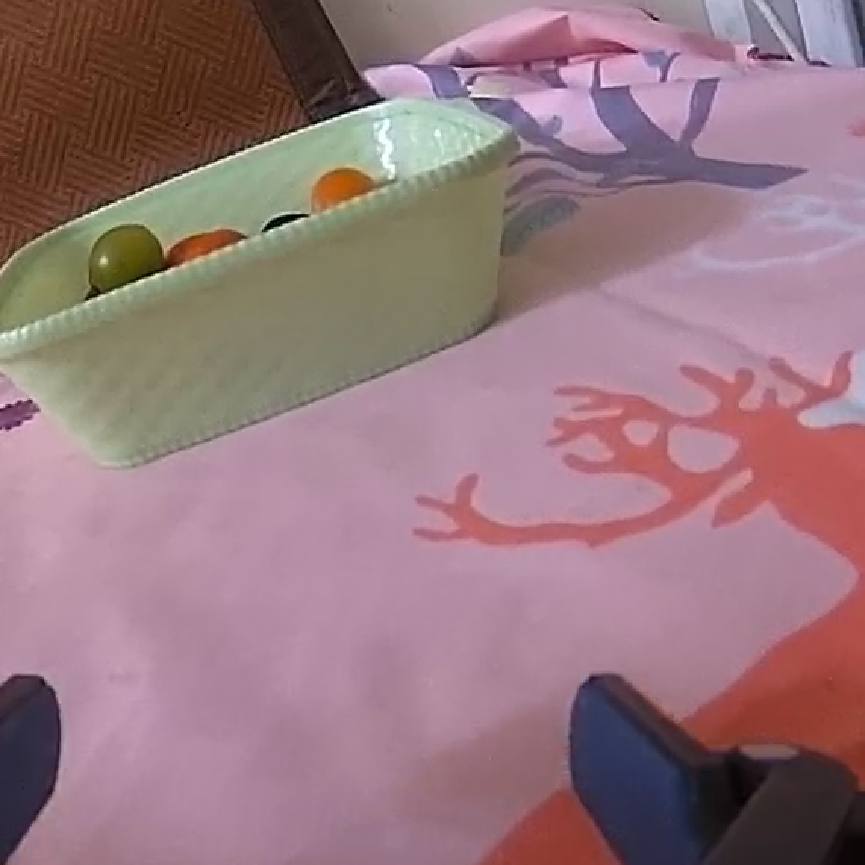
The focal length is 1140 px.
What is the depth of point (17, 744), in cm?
11.6
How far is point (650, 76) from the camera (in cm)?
56.3
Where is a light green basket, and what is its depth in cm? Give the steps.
Location: (238, 337)
Edges: (11, 380), (504, 187)
Size in pixels = sqrt((504 - 11)**2 + (380 - 187)**2) = 529 px
Real size ~ 14.6 cm
Depth = focal length * real size / size in pixels = 1140 * 14.6 / 529 = 31.5 cm
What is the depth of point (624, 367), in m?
0.28
